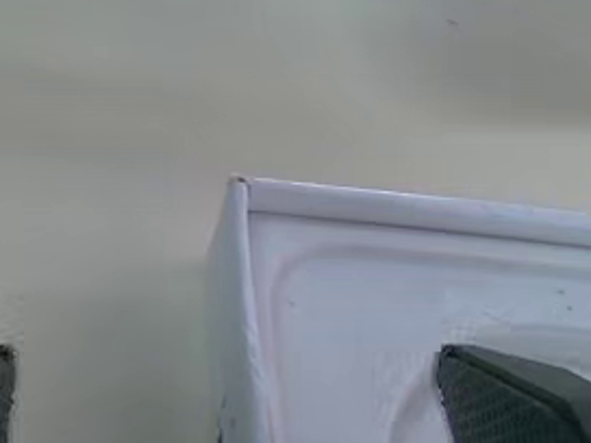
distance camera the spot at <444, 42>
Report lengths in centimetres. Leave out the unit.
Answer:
19.5
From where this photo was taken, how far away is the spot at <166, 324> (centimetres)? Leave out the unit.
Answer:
12.6
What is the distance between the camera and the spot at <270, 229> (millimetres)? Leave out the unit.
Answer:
132
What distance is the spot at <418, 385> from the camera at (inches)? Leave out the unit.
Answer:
5.0
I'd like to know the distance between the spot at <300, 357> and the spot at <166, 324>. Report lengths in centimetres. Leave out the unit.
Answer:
2.0
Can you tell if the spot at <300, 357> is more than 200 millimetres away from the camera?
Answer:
no
